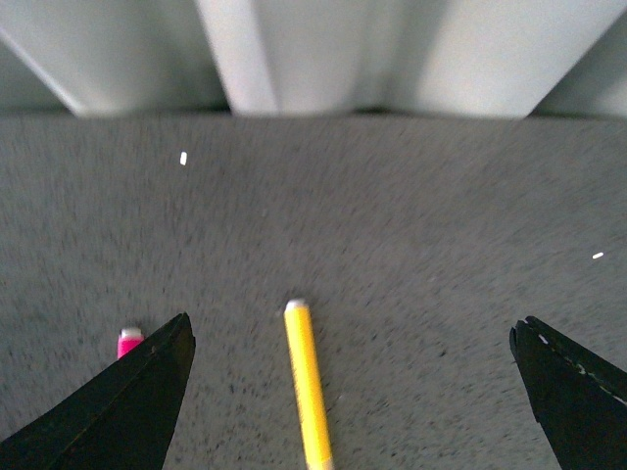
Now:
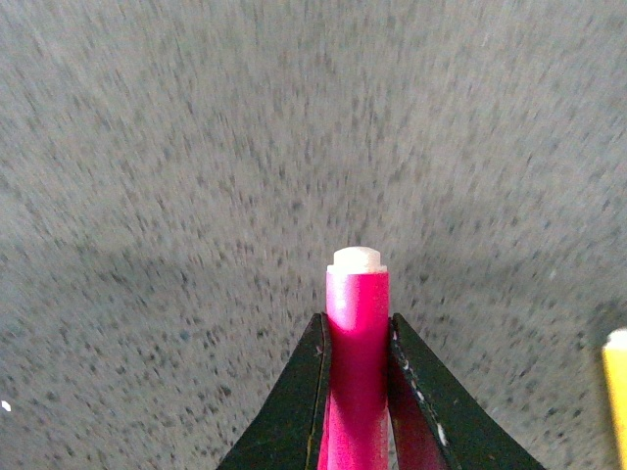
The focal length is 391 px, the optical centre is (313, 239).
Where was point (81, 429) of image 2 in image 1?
[42, 400]
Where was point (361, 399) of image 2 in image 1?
moved
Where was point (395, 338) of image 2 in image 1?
on the gripper
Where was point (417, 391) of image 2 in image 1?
on the gripper
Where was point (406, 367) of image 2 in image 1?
on the gripper
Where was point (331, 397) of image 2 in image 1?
moved
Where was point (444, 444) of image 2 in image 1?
on the gripper
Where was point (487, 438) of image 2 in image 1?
on the gripper
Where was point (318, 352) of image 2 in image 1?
on the gripper
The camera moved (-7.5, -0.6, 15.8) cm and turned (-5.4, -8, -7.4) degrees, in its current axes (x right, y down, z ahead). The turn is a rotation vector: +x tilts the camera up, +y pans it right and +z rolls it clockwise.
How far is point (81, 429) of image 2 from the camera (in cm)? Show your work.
Match in image 1: (42, 400)
Lens distortion: small
Corrected for the turn = (42, 400) rotated by (5.4, 8, 7.4) degrees = (108, 319)
Shift in y = 319 - 429 = -110 px
Pixels from centre = 319 - 239 = 80 px
Depth = (focal length * move down - pixels from centre * move ahead) / shift = (391 * (-0.6) - 80 * 15.8) / (-110) = (-234.6 - 1264) / (-110) = -1498.6 / (-110) = 13.6 cm
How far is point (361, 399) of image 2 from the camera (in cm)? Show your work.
Match in image 1: it moved, so can't triangulate
Depth by eye ~ 8.5 cm
